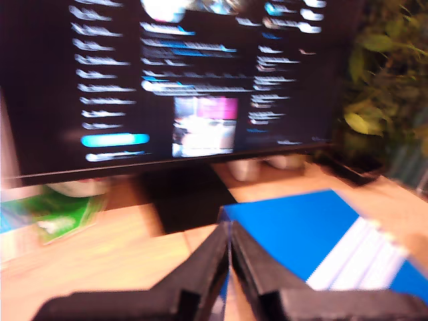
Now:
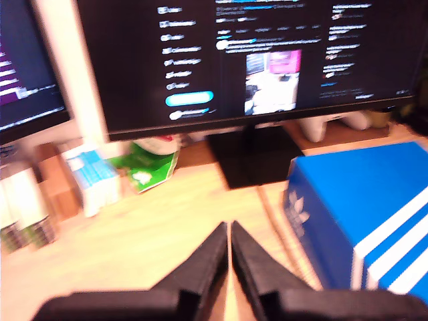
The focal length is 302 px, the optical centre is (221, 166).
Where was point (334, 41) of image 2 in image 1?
[262, 92]
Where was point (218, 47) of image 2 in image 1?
[146, 89]
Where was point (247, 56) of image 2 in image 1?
[175, 99]
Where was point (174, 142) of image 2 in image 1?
[91, 184]
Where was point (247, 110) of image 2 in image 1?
[175, 152]
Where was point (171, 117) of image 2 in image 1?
[90, 159]
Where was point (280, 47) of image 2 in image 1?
[211, 93]
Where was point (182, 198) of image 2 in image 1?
[99, 249]
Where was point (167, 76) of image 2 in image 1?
[86, 115]
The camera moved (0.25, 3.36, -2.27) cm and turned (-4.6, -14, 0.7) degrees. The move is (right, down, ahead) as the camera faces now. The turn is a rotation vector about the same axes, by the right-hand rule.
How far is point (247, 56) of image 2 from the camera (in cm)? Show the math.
In image 1: (175, 99)
Lens distortion: small
Corrected for the turn = (175, 99) rotated by (4.6, 14, -0.7) degrees = (248, 74)
Parallax in y = 74 - 56 = 18 px
Pixels from centre = 74 - 166 = -92 px
Depth = (focal length * move down - pixels from centre * move ahead) / parallax = (302 * 3.36 - (-92) * (-2.27)) / 18 = (1014.72 - 208.84) / 18 = 805.88 / 18 = 44.8 cm
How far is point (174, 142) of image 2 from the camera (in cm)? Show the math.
In image 1: (91, 184)
Lens distortion: small
Corrected for the turn = (91, 184) rotated by (4.6, 14, -0.7) degrees = (172, 160)
Parallax in y = 160 - 142 = 18 px
Pixels from centre = 160 - 166 = -6 px
Depth = (focal length * move down - pixels from centre * move ahead) / parallax = (302 * 3.36 - (-6) * (-2.27)) / 18 = (1014.72 - 13.62) / 18 = 1001.1 / 18 = 55.6 cm
